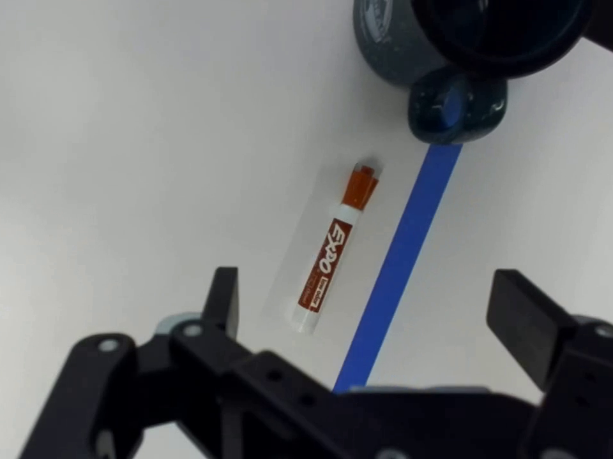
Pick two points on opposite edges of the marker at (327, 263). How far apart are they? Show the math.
True span ≈ 12.5 cm
Edge pixels: (299, 330), (369, 167)
Span in the image = √((369 - 299)² + (330 - 167)²) = 177 px
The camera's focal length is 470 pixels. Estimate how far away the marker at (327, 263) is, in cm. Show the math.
Distance = focal length × true span / span in the image = 470 × 12.5 / 177 = 33.2 cm
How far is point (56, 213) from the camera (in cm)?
29.1
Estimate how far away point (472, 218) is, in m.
0.345
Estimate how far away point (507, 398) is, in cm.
9.5
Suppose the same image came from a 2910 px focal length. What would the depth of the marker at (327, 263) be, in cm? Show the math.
Distance = focal length × true span / span in the image = 2910 × 12.5 / 177 = 205.5 cm
